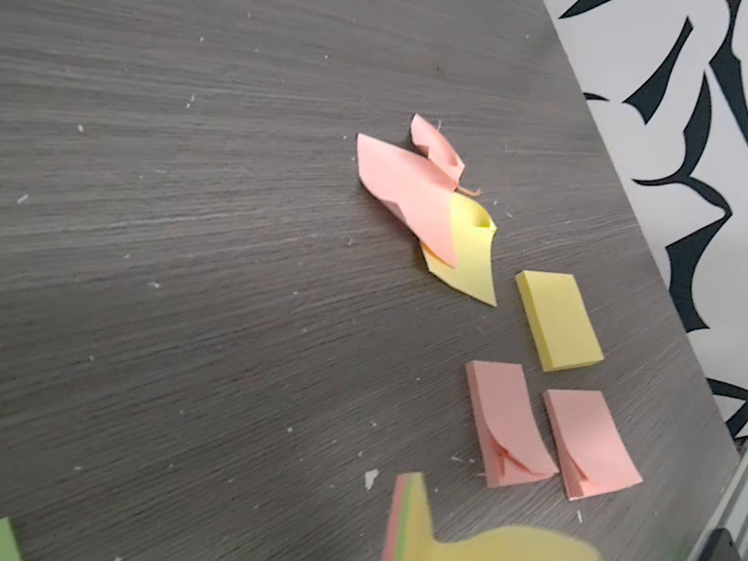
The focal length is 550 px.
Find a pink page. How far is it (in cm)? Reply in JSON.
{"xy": [515, 454], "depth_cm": 34.6}
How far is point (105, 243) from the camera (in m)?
0.226
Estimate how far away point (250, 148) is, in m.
0.295
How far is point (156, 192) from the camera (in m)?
0.249
